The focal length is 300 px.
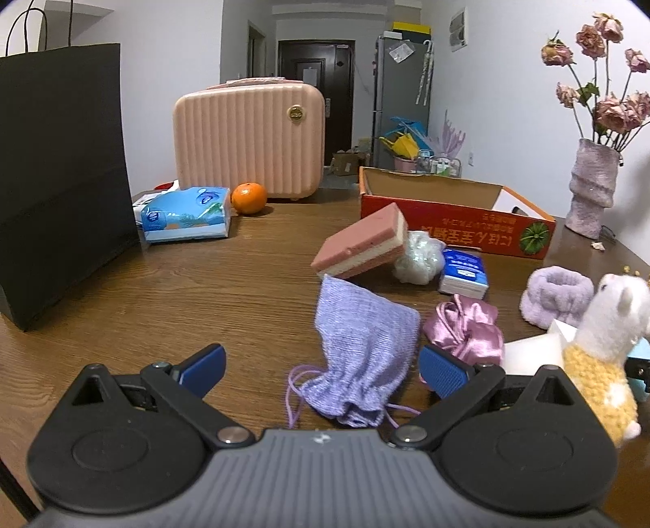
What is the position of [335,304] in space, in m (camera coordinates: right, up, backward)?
(0.009, -0.025, -0.238)

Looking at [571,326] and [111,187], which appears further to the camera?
[111,187]

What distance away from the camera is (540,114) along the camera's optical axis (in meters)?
0.948

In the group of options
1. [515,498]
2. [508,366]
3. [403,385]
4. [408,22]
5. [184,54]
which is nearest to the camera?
[515,498]

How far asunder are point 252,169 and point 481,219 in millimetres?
420

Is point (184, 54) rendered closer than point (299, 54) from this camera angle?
Yes

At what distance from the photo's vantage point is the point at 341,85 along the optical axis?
13.378 ft

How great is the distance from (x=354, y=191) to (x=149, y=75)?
2869 millimetres

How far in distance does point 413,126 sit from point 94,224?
264.3 cm

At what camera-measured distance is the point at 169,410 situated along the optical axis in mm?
69

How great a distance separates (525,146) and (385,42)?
210.0 centimetres

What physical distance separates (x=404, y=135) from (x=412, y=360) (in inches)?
106.60

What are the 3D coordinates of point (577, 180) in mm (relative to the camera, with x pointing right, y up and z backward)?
(629, 226, -532)

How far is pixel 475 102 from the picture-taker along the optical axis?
1.608 metres

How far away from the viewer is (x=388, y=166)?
299.4cm

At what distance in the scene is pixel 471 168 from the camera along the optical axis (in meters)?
1.761

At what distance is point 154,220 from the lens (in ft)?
1.308

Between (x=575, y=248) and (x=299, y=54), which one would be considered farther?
(x=299, y=54)

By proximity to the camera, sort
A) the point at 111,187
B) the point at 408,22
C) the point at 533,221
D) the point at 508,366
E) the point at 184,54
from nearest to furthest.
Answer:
the point at 508,366 → the point at 111,187 → the point at 533,221 → the point at 184,54 → the point at 408,22

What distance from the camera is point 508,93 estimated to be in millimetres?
1177

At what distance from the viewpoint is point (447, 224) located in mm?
410

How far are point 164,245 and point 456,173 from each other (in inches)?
81.12

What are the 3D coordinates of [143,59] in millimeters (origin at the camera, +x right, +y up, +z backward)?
(-1767, 2086, -2044)
